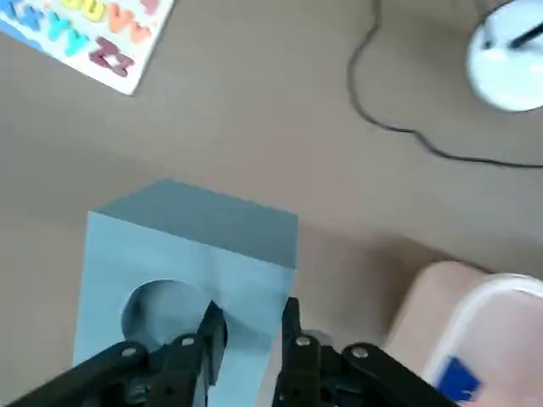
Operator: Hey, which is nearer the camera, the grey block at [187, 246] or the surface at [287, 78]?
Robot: grey block at [187, 246]
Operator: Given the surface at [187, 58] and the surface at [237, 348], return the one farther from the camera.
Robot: surface at [187, 58]
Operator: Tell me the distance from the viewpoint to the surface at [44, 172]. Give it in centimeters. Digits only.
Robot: 44.4
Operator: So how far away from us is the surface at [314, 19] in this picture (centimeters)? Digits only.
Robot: 42.4
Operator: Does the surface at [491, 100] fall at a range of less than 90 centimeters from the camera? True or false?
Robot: true
